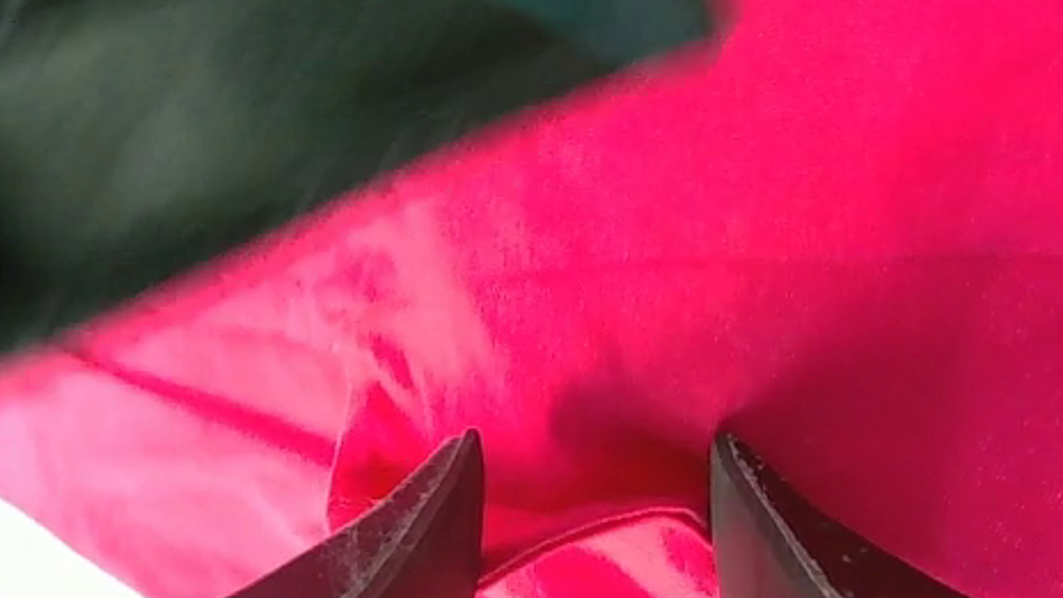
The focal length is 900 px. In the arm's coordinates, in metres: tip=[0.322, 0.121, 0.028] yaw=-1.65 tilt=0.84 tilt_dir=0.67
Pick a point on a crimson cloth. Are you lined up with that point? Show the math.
Crimson cloth: pixel (981, 225)
Where the gripper would land, going straight down: (641, 436)
Error right in the image ≈ 0.053 m
Error up in the image ≈ 0.042 m
Image right, in the arm's axes = (cos(yaw), sin(yaw)) = (cos(-1.65), sin(-1.65)) = (-0.079, -0.997)
Image up, in the arm's axes = (-sin(yaw), cos(yaw)) = (0.997, -0.079)
Move = error right × image right + error up × image up = 0.053 × (-0.079, -0.997) + 0.042 × (0.997, -0.079) = (0.038, -0.056) m
New position = tip + move = (0.322, 0.121) + (0.038, -0.056) = (0.360, 0.065) m
Distance to move = √(0.038² + (-0.056)²) = 0.068 m
Lined up (within 0.02 m)? 0.068 ≥ 0.02, so no
